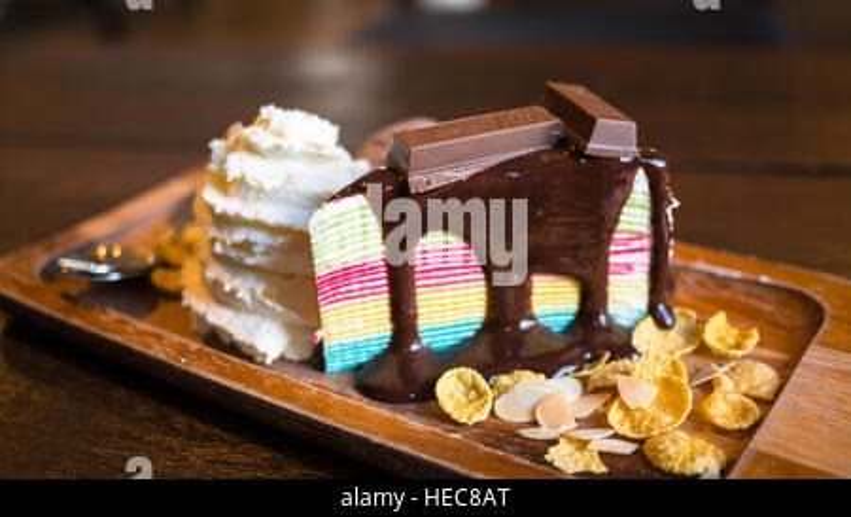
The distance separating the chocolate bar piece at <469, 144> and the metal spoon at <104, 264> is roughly 152 mm.
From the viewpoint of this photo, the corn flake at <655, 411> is 356 mm away.
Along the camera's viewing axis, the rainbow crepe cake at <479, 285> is 384 mm out.
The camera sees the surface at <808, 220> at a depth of 477 mm.
